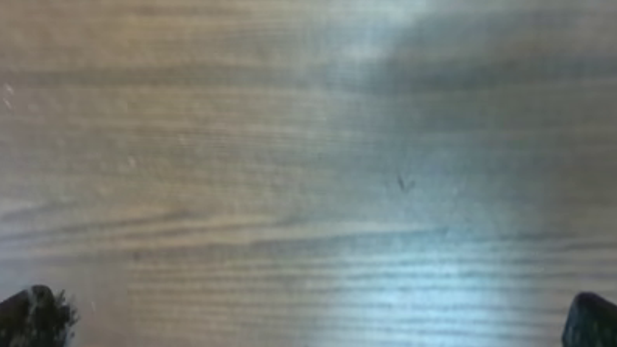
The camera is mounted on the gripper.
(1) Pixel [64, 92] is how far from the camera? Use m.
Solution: about 0.320 m
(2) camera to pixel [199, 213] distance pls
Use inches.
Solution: about 12.6 in
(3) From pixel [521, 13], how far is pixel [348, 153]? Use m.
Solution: about 0.110 m
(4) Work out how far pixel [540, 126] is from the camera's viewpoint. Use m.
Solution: about 0.238 m
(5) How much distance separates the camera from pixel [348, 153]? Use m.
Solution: about 0.274 m
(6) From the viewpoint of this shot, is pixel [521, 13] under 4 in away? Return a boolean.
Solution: false
